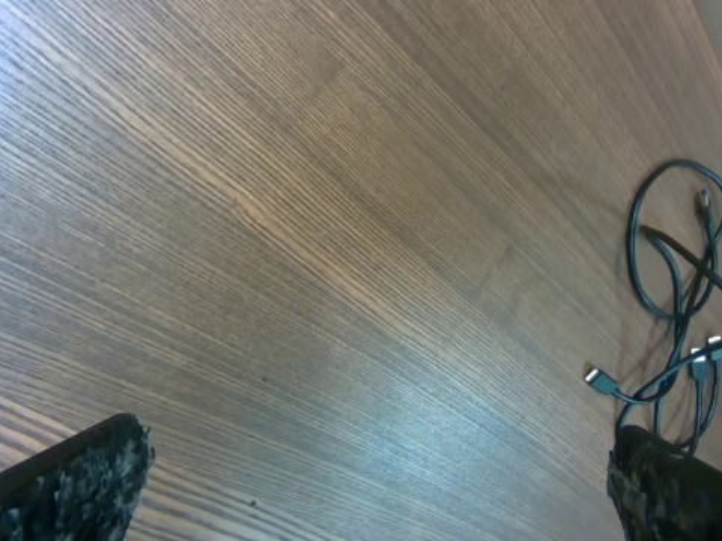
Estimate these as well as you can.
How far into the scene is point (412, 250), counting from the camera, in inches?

11.8in

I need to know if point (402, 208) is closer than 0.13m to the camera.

no

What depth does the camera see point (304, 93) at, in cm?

25.6cm

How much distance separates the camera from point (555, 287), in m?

0.366m

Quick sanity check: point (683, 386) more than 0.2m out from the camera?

yes

